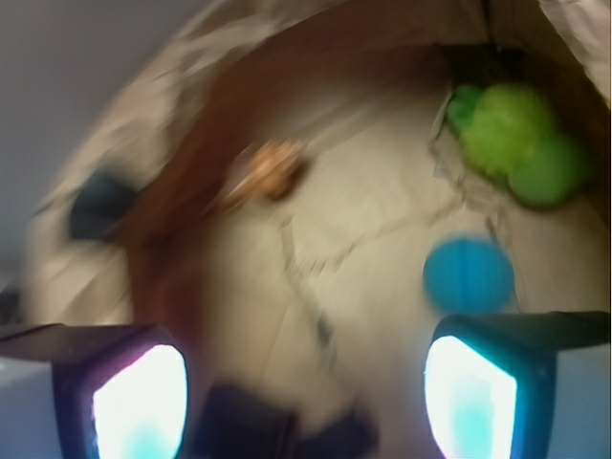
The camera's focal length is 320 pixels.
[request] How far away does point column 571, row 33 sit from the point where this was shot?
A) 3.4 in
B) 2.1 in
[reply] A
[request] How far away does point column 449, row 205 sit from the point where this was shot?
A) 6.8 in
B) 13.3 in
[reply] A
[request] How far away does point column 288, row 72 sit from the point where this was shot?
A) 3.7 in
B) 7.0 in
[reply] B
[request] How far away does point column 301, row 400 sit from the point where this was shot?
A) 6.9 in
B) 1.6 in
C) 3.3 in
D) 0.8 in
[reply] A
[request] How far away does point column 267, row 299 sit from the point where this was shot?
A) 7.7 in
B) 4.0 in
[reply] A
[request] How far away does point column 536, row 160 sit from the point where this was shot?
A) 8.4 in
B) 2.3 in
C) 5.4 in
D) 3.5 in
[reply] C
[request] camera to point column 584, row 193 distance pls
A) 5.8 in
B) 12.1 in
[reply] A
